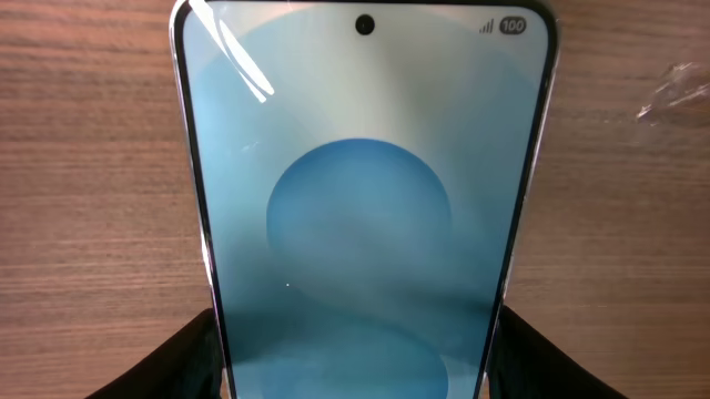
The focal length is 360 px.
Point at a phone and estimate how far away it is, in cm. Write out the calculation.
Pixel: (366, 103)
Opposite edges: (198, 199), (523, 199)
Size in the image = 523 − 198 = 325 px
Physical size ≈ 7.2 cm
Distance from the camera = focal length × physical size / size in the image = 360 × 7.2 / 325 = 8.0 cm
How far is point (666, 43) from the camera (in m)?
0.101
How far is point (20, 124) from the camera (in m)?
0.093
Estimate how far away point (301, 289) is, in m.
0.087
